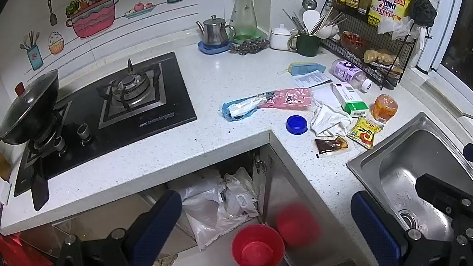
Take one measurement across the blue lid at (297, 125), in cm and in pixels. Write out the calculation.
Real span ≈ 4.3 cm
Opposite edges: (286, 125), (307, 125)
Span in pixels = 307 − 286 = 21 px
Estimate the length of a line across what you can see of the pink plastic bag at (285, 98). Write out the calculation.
Real span ≈ 9.9 cm
Opposite edges: (267, 98), (311, 98)
Span in pixels = 311 − 267 = 44 px
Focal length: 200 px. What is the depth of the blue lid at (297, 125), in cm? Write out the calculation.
Depth = focal length × real span / span in pixels = 200 × 4.3 / 21 = 41.0 cm
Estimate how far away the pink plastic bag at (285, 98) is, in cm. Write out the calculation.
Depth = focal length × real span / span in pixels = 200 × 9.9 / 44 = 45.0 cm
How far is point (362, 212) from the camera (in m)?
0.089
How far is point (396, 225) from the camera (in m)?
0.068
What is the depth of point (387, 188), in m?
0.527
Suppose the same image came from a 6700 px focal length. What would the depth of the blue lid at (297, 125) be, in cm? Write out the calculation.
Depth = focal length × real span / span in pixels = 6700 × 4.3 / 21 = 1371.9 cm
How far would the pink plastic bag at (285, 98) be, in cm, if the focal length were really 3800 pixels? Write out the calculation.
Depth = focal length × real span / span in pixels = 3800 × 9.9 / 44 = 855.0 cm
